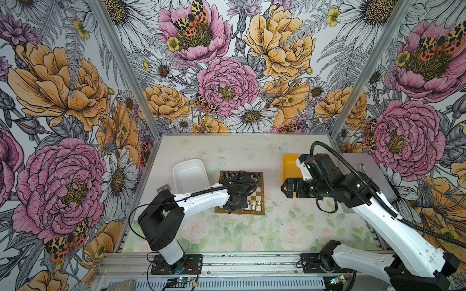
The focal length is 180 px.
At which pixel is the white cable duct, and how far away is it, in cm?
(305, 284), 71.3 cm
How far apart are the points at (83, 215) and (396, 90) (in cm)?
134.6
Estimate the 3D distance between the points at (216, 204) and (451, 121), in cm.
79.8
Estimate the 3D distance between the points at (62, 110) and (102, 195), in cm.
36.4
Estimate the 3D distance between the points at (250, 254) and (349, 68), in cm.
102.9
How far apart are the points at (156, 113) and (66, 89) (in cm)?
55.6
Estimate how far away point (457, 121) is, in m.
0.579
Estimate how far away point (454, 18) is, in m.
0.582
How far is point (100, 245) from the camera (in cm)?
75.5
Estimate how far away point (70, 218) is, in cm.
62.4
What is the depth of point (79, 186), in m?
0.658
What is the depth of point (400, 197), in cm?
77.2
